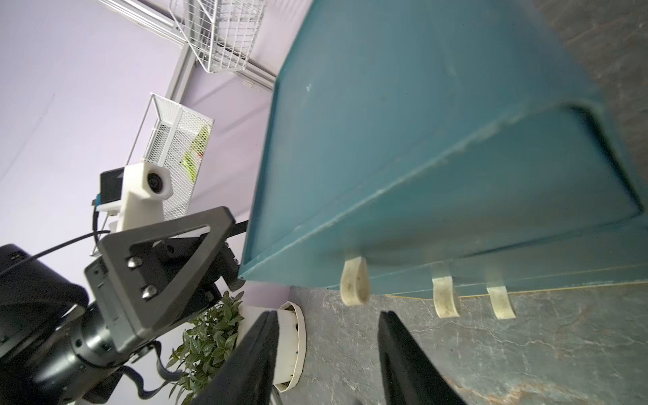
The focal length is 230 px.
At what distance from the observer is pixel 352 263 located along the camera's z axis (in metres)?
0.107

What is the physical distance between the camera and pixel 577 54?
0.212m

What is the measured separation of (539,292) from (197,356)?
47.9cm

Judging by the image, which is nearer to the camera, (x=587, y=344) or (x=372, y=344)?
(x=587, y=344)

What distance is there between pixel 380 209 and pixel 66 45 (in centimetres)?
78.9

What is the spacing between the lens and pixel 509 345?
20.0 centimetres

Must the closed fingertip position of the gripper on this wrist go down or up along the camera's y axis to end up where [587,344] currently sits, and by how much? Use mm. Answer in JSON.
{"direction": "down", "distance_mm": 49}

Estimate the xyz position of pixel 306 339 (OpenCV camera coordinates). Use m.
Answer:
(-0.038, 0.275, 0.470)

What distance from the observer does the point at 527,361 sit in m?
0.189

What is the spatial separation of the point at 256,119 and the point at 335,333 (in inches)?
20.34

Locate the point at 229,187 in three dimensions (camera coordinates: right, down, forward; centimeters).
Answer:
(-24.7, -2.4, 58.4)

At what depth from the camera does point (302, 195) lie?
10.2 centimetres

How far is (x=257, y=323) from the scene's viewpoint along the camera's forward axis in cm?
8.4

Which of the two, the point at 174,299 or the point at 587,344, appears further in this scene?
the point at 587,344

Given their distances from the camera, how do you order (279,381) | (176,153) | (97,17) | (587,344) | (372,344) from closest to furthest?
(587,344)
(372,344)
(176,153)
(279,381)
(97,17)

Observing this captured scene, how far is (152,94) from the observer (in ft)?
1.277

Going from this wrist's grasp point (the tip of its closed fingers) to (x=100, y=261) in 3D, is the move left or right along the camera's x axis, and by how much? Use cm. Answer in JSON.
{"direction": "left", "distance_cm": 14.2}

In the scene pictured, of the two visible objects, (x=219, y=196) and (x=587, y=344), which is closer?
(x=587, y=344)

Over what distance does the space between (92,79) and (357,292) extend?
733 mm

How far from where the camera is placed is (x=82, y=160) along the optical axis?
49.3cm

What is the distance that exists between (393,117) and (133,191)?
0.231 m

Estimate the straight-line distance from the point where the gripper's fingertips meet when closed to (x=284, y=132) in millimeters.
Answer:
114

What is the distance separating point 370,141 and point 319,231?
0.101 feet

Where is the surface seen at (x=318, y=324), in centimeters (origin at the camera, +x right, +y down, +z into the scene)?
(-1.3, 23.4, 44.8)

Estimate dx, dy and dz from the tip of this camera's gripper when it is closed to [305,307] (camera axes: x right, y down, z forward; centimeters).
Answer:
(-4.4, 17.9, 41.1)

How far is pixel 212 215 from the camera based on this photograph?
16.2cm

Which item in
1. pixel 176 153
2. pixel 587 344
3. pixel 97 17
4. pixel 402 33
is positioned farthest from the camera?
pixel 97 17
